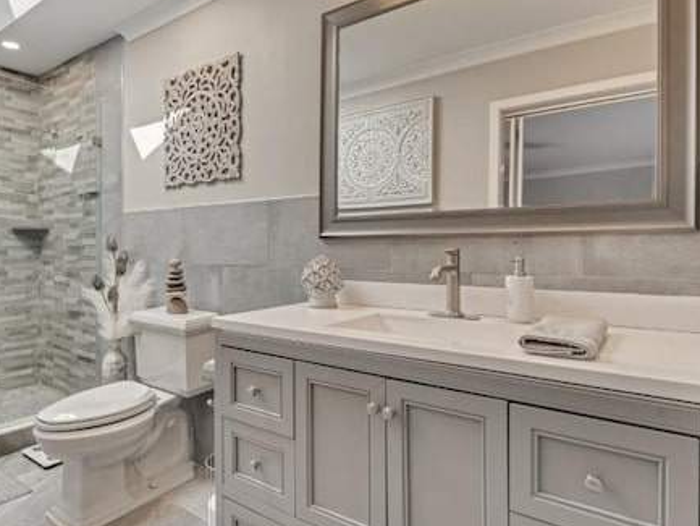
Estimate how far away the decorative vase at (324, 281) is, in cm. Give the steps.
Edges: (322, 255), (322, 308)
Physical span ≈ 19.8 cm
Apparent span = 308 - 255 = 53 px
Focal length ≈ 450 px
Depth = focal length * physical span / apparent span = 450 * 19.8 / 53 = 168.1 cm
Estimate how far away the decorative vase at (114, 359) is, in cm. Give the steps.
Edges: (113, 340), (114, 381)
Physical span ≈ 22.2 cm
Apparent span = sqrt((114 - 113)^2 + (381 - 340)^2) = 41 px
Depth = focal length * physical span / apparent span = 450 * 22.2 / 41 = 243.7 cm
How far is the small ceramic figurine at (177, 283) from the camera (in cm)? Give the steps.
Edges: (176, 259), (177, 314)
Physical span ≈ 27.5 cm
Apparent span = sqrt((177 - 176)^2 + (314 - 259)^2) = 55 px
Depth = focal length * physical span / apparent span = 450 * 27.5 / 55 = 225.0 cm
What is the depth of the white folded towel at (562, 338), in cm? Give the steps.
Edges: (519, 336), (606, 340)
Physical span ≈ 17.8 cm
Apparent span = sqrt((606 - 519)^2 + (340 - 336)^2) = 87 px
Depth = focal length * physical span / apparent span = 450 * 17.8 / 87 = 92.1 cm
